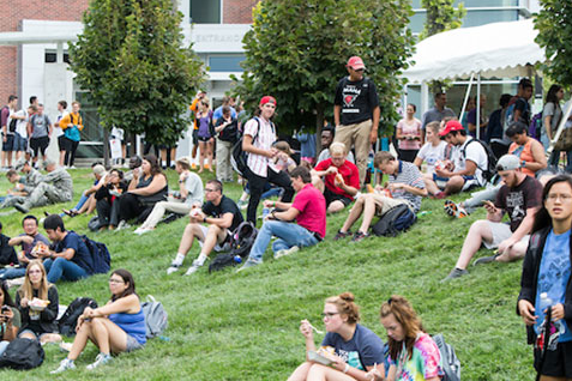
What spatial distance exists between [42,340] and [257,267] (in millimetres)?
3390

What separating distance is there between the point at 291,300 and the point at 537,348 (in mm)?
6109

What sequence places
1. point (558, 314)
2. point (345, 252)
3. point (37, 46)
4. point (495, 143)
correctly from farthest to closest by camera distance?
point (37, 46) → point (495, 143) → point (345, 252) → point (558, 314)

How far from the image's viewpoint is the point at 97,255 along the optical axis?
15.3 meters

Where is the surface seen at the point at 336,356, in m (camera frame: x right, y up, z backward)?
(0.39, -1.28, -7.71)

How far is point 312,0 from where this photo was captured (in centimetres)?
1867

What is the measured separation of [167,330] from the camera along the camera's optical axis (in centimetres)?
1126

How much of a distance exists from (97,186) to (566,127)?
8572 millimetres

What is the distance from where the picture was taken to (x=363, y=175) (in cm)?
1691

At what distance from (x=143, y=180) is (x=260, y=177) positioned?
13.3 feet

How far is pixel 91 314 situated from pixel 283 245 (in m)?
4.43

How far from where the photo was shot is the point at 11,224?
67.3ft

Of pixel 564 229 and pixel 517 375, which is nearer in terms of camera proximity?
pixel 564 229

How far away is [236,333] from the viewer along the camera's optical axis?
10.6 meters

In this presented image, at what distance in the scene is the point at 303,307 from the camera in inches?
439

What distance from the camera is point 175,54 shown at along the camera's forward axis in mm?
24264

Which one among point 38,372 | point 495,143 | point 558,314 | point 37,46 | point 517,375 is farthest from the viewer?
point 37,46

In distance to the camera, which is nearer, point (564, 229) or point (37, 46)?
point (564, 229)

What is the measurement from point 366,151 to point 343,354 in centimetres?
875

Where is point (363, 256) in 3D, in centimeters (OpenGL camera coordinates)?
(101, -86, -1301)

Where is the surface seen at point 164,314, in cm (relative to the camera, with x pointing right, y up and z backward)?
(-137, -140, -1127)

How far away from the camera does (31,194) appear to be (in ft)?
70.5

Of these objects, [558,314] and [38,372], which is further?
[38,372]
